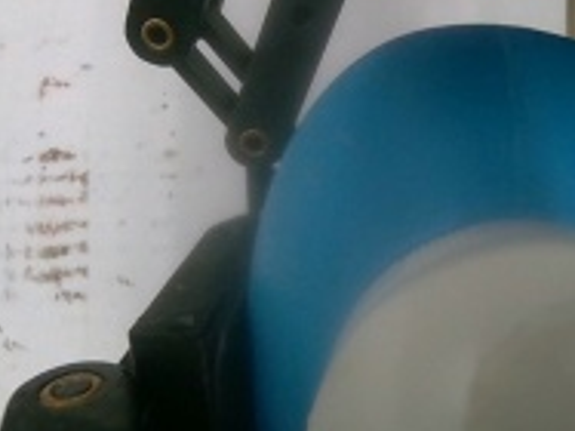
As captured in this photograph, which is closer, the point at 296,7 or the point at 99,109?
the point at 296,7

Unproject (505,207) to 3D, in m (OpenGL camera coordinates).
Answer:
(0.020, 0.001, -0.060)

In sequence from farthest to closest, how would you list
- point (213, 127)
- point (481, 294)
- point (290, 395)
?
point (213, 127), point (290, 395), point (481, 294)

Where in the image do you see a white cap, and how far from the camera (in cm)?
[542, 414], 5.1 cm

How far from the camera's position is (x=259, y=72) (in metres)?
0.110

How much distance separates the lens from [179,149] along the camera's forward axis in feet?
1.064

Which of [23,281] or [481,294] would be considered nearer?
[481,294]

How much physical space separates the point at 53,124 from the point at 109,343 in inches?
4.19

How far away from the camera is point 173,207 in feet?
1.067

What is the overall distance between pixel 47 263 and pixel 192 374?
28.0cm

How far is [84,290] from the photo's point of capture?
333mm

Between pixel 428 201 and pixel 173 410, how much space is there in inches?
1.44

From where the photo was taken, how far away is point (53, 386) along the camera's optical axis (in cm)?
7.6

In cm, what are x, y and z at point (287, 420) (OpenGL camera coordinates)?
(0.0, -2.3, -7.5)

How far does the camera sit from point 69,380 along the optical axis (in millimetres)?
77

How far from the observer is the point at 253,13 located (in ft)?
1.045

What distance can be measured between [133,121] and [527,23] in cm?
19.1

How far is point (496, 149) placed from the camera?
64mm
